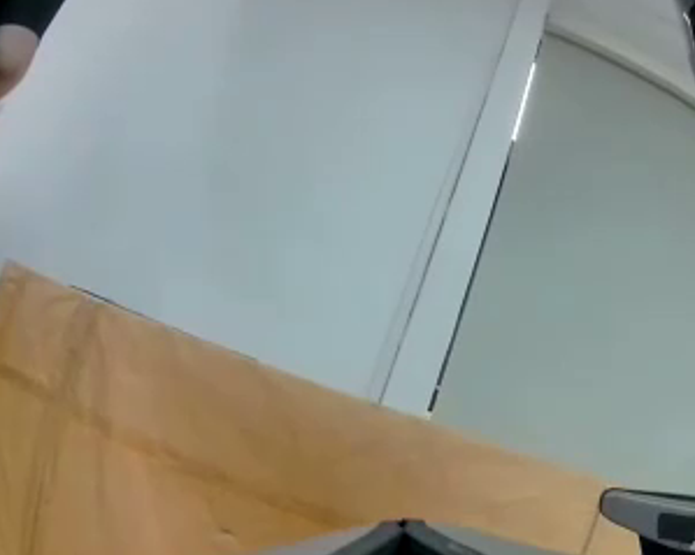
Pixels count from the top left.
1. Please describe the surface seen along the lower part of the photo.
It is a tan or light brown surface with darker streaks or crease-like lines across it.
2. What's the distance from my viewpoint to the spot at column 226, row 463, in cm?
Estimated at 60.6 centimeters.
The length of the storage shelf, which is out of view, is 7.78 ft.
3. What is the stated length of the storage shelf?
7.78 ft
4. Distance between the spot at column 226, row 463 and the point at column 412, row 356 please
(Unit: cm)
Best guess: 42.9 centimeters.
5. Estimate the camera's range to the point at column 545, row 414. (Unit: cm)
78.3 centimeters from the camera.
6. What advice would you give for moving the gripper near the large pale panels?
Move slowly and keep the gripper's fingers clear of the panels to avoid scratching or striking them.
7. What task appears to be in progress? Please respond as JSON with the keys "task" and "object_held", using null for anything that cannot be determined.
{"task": null, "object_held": null}
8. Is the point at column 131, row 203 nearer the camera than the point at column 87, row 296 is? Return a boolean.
false
